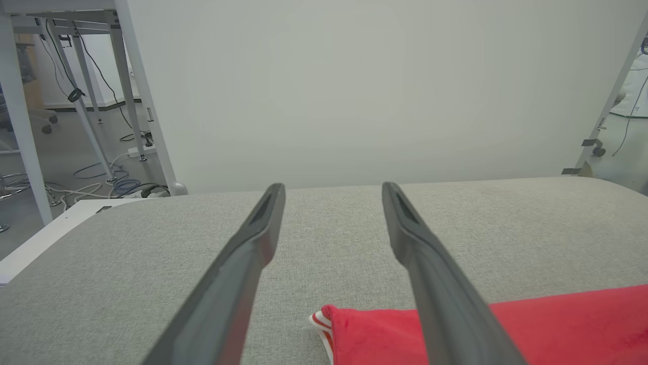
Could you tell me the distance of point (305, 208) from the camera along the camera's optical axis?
1.288ft

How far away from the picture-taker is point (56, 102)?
2.18m

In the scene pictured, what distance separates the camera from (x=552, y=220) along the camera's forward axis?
365 mm

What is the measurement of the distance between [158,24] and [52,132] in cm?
240.3

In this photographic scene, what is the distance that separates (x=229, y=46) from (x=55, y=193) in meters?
1.30

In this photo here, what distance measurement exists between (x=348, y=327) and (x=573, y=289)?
10.26 inches

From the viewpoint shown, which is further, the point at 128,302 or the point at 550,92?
the point at 550,92

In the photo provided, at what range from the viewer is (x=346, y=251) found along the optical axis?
11.97 inches

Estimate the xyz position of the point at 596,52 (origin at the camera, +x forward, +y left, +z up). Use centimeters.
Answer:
(56.3, -66.5, 29.6)

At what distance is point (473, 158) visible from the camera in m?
0.70

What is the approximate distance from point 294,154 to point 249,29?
0.31m

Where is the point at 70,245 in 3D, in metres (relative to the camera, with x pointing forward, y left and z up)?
(0.333, 0.359, -0.102)

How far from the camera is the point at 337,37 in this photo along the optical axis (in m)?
0.54

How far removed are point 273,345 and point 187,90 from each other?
587 mm

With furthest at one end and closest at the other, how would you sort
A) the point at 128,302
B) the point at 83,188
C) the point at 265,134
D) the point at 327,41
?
the point at 83,188 → the point at 265,134 → the point at 327,41 → the point at 128,302

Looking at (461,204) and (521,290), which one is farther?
(461,204)

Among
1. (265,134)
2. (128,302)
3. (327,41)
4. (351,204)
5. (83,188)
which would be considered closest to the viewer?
(128,302)

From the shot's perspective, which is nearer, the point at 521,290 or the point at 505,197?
the point at 521,290

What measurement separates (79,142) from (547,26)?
259.7 cm

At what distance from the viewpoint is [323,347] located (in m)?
0.21

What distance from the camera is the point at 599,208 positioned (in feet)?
1.32

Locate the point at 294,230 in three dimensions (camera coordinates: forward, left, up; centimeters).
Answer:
(34.0, 4.1, -7.7)

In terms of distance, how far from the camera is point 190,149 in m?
0.66
